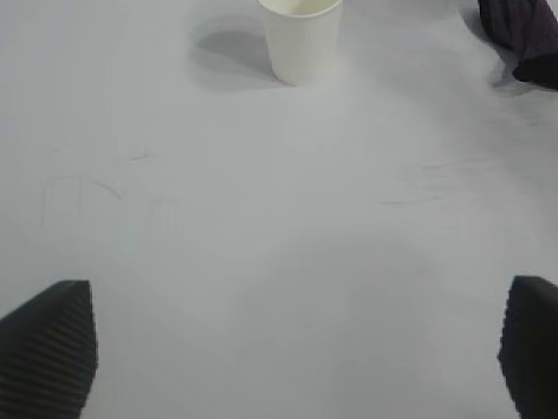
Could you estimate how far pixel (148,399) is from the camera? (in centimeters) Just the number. 36.4
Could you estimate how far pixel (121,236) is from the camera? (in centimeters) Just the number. 42.9
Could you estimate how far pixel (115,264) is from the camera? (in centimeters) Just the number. 41.6
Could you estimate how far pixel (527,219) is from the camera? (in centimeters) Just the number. 41.9
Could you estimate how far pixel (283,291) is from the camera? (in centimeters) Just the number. 39.8
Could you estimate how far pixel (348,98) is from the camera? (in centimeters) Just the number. 49.3
